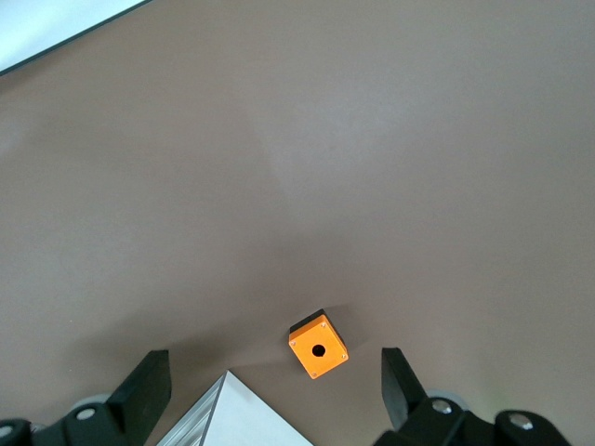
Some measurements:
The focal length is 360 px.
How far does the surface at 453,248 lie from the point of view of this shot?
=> 63.2 cm
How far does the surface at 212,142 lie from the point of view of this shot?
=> 61.8 cm
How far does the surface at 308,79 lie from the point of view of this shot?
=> 60.2 cm
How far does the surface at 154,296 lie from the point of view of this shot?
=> 65.2 cm
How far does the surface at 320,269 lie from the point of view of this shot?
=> 64.1 cm
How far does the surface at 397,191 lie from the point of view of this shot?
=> 62.1 cm
